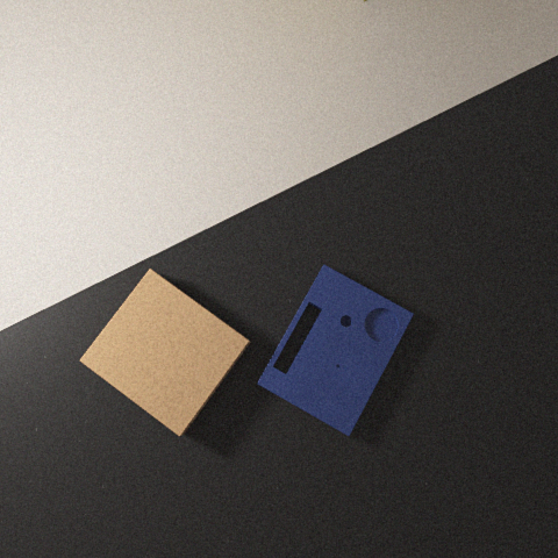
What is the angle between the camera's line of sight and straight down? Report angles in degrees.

Around 9 deg

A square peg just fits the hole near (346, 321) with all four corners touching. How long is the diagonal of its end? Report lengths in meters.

Around 0.016 m

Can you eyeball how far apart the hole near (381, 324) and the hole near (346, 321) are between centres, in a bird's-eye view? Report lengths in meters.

Around 0.048 m

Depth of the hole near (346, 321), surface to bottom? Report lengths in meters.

Around 0.012 m

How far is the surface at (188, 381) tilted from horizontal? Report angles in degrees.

Around 0 deg

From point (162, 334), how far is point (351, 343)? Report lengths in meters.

Around 0.254 m

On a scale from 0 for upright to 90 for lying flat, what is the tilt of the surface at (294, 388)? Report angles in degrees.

Around 90 deg

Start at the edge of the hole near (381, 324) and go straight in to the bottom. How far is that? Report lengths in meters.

Around 0.006 m

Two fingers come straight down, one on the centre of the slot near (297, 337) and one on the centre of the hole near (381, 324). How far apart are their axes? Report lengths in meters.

Around 0.115 m

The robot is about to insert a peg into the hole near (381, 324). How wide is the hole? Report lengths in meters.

Around 0.046 m

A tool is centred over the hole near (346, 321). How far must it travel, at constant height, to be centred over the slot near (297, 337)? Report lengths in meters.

Around 0.070 m

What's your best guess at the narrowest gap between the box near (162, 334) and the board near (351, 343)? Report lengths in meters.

Around 0.036 m

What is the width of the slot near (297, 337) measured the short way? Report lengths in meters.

Around 0.021 m

